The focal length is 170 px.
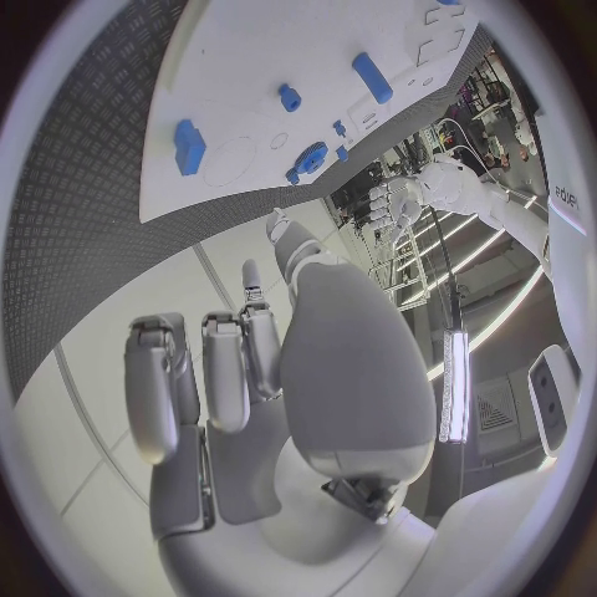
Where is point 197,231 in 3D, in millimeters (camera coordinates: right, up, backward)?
(-160, 91, -250)

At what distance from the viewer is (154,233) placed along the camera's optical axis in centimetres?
15.9

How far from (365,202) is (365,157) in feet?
5.314

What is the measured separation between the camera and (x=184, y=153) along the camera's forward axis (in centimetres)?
7.8

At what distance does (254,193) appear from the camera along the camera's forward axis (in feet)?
0.893

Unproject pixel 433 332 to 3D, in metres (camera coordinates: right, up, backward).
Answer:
(2.336, -0.447, -2.183)

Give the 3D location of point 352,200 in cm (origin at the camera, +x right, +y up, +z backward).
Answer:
(74.6, 97.0, -186.6)

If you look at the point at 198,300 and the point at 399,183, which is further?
the point at 198,300

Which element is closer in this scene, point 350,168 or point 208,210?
point 208,210

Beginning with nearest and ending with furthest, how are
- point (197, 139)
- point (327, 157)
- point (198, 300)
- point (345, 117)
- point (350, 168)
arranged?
point (197, 139) → point (345, 117) → point (327, 157) → point (350, 168) → point (198, 300)

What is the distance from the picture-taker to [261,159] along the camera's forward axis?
0.186 m

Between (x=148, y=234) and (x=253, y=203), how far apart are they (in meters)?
0.210

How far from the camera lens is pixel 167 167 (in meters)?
0.097

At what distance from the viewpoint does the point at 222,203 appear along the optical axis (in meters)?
0.226

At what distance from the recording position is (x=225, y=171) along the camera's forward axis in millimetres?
160

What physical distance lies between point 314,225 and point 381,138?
1072 millimetres

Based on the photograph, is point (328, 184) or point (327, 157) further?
point (328, 184)

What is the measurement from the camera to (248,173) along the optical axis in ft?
0.642

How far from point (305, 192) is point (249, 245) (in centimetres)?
75.5

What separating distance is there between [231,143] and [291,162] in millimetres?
140

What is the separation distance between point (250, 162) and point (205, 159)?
0.067 m

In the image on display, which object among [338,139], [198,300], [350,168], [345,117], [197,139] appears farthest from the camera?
[198,300]

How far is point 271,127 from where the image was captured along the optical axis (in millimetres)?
137
